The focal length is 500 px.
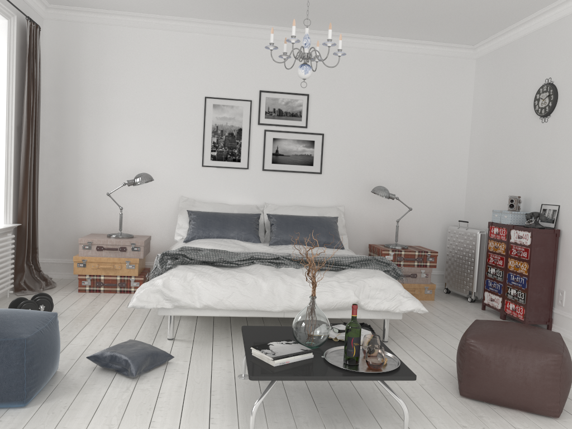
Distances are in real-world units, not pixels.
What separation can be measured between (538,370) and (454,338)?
145 centimetres

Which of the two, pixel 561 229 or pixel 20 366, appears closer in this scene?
pixel 20 366

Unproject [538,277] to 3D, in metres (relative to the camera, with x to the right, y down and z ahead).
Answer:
(2.29, 0.57, 4.49)

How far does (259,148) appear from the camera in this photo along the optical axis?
5889 mm

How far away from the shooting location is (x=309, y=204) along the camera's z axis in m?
6.01

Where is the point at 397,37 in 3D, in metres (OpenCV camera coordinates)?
(1.33, -2.11, 5.89)

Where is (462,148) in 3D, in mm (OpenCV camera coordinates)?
(2221, -832, 6223)

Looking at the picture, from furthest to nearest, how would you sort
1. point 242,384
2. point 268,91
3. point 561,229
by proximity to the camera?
point 268,91 → point 561,229 → point 242,384

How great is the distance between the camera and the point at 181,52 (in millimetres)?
5695

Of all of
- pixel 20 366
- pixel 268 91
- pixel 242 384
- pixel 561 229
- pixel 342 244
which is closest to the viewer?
pixel 20 366

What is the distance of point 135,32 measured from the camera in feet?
18.4

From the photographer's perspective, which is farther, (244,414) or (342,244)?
(342,244)

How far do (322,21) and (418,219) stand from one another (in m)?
2.64

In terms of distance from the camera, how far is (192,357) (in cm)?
336

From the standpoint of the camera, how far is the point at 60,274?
223 inches

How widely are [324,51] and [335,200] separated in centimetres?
178

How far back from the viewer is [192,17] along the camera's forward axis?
556 cm

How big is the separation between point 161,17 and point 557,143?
433 cm

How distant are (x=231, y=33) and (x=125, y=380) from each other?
13.7 feet

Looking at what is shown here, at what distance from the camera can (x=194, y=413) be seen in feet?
8.41

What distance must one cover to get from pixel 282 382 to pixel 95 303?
95.3 inches

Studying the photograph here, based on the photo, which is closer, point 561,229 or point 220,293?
point 220,293

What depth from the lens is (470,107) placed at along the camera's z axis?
6202mm
